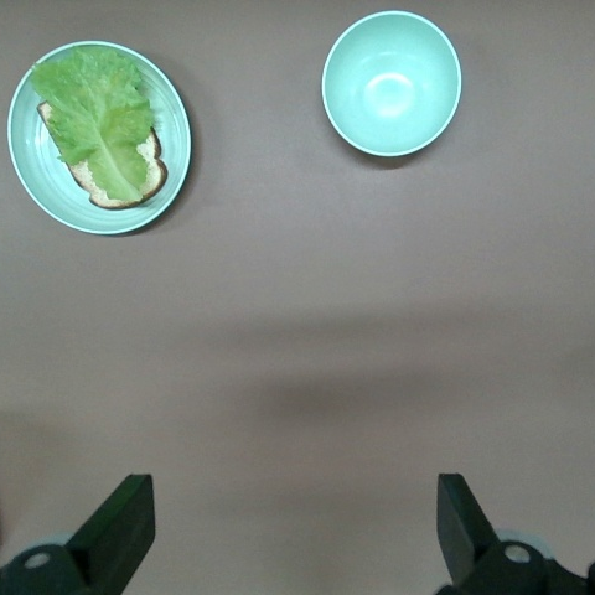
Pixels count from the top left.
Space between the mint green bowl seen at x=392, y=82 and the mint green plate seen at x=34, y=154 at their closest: 0.145 meters
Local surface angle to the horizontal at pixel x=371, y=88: 14 degrees
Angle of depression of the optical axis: 80 degrees
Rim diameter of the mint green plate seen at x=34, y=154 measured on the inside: 0.185 meters
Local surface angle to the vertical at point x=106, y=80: 79 degrees
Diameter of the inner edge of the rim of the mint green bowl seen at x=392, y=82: 0.125 meters
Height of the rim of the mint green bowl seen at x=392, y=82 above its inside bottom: 0.044 meters
